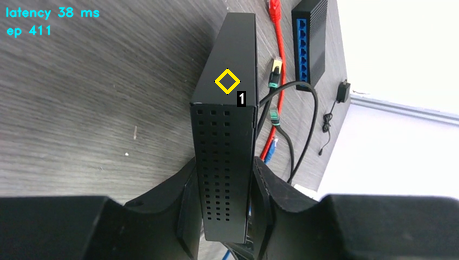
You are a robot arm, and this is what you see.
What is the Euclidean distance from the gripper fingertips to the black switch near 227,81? 2.4 inches
